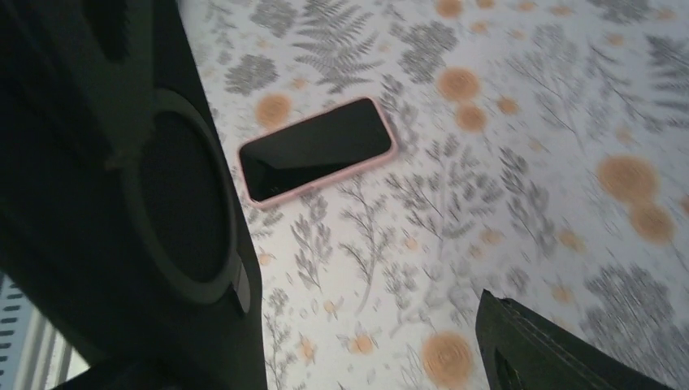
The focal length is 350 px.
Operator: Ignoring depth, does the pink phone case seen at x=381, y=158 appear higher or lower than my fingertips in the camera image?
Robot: Higher.
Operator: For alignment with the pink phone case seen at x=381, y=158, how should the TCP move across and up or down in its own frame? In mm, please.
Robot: Right: 25 mm, then down: 36 mm.
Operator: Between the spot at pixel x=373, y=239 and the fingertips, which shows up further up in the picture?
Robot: The spot at pixel x=373, y=239.
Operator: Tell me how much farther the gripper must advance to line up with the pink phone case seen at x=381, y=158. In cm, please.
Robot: Roughly 24.2 cm.
